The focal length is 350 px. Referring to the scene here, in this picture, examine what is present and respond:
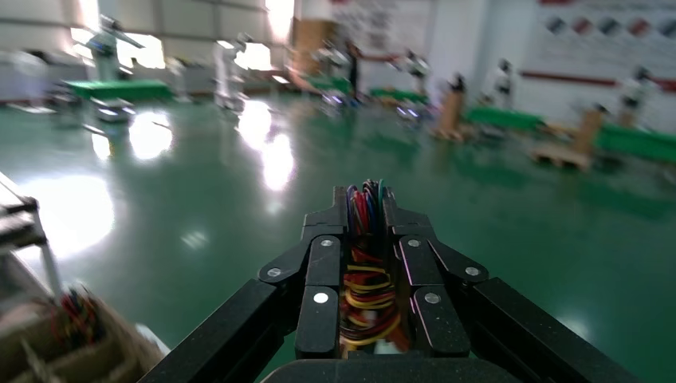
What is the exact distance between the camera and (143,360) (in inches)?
20.14

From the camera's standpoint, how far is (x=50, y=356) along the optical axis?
0.528m

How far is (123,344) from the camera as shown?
0.539m

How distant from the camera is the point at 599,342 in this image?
4.567ft

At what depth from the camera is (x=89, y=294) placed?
0.565 metres

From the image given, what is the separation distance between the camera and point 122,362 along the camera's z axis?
54.9 centimetres
